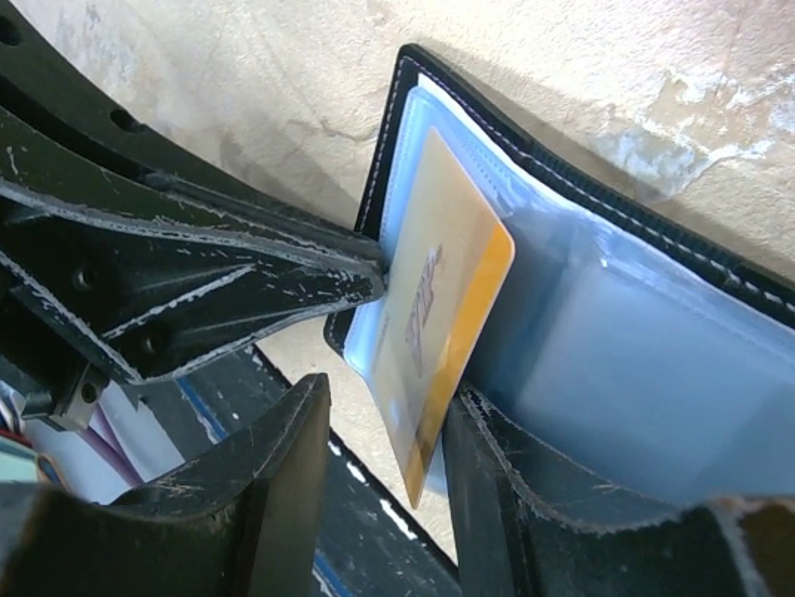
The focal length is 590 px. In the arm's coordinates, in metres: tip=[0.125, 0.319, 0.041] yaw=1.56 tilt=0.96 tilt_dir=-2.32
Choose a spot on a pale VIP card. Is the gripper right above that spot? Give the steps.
Pale VIP card: pixel (453, 262)
Going straight down, the gripper lands at: (402, 378)
Gap right in the picture ≈ 0.019 m
Gap up in the picture ≈ 0.035 m
Picture right, in the arm's axes = (cos(yaw), sin(yaw)) = (cos(1.56), sin(1.56)) = (0.011, 1.000)
Picture up, in the arm's axes = (-sin(yaw), cos(yaw)) = (-1.000, 0.011)
Move = gap right × picture right + gap up × picture up = 0.019 × (0.011, 1.000) + 0.035 × (-1.000, 0.011) = (-0.035, 0.019) m
New position = tip + move = (0.125, 0.319) + (-0.035, 0.019) = (0.090, 0.338) m
Length of the move = √((-0.035)² + 0.019²) = 0.040 m
Lined up (within 0.02 m)? 0.040 ≥ 0.02, so no
